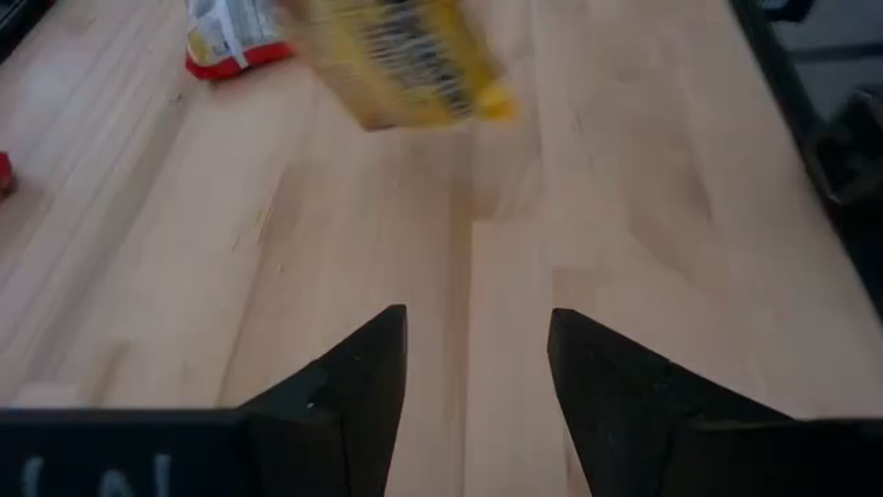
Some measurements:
1. Is the yellow noodle packet within a radius of 36 centimetres around the gripper fingertips? (yes/no)
yes
